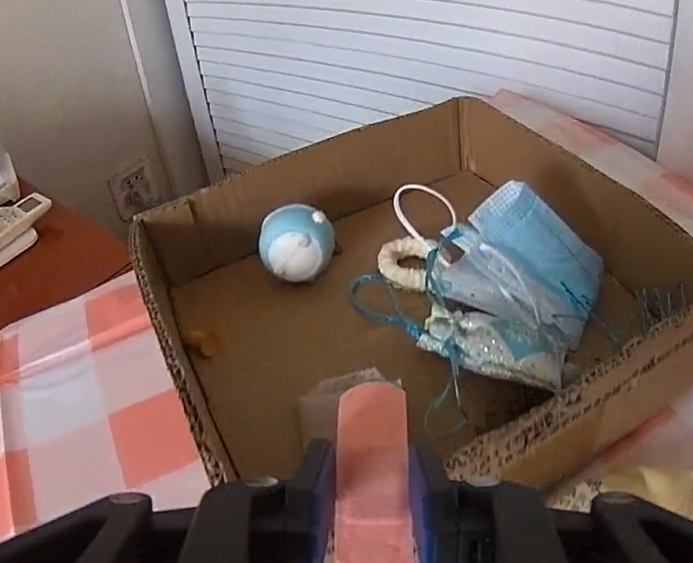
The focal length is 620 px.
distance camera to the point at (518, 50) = 550mm
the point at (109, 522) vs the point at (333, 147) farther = the point at (333, 147)
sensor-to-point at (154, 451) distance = 313mm
